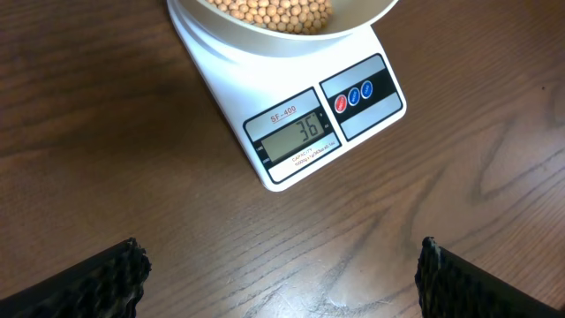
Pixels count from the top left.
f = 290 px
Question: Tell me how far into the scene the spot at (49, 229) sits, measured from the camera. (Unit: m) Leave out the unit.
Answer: 0.196

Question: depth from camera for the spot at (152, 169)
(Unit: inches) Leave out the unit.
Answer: 8.5

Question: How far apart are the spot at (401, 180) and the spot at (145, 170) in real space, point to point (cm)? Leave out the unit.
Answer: 22.1

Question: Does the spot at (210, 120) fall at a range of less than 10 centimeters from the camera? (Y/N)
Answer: N

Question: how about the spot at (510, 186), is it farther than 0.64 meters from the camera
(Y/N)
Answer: N

